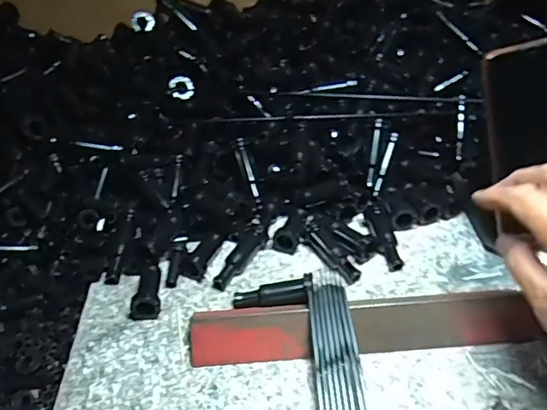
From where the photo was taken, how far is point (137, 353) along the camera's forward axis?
0.418m

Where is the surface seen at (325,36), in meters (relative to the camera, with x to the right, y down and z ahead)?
(0.057, -0.186, 0.601)

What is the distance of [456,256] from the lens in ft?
1.593

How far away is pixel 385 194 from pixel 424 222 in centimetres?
4.7

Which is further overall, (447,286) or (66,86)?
(66,86)

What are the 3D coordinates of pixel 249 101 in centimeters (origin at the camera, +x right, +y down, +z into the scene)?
(-2.5, -10.6, 56.0)

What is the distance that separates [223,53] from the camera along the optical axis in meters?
0.614

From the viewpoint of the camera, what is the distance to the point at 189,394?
0.391 meters

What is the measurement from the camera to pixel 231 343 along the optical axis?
407mm

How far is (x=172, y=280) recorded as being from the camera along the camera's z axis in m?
0.467

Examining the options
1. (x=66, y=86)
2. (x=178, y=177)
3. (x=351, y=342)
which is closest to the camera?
(x=351, y=342)

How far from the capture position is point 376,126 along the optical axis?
531 mm

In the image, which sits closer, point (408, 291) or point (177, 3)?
point (408, 291)

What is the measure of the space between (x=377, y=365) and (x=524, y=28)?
17.79 inches

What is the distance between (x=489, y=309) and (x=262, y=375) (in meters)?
0.181

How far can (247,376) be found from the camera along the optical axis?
40.1 cm

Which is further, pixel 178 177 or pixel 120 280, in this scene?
pixel 178 177

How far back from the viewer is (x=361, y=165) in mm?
539

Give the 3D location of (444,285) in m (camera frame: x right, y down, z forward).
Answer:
(0.145, 0.068, 0.460)

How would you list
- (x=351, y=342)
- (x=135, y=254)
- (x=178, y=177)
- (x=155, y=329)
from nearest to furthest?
(x=351, y=342) < (x=155, y=329) < (x=135, y=254) < (x=178, y=177)

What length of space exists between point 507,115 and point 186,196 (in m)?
0.289

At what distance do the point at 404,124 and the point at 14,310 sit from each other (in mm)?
390

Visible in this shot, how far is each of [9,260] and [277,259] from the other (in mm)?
240
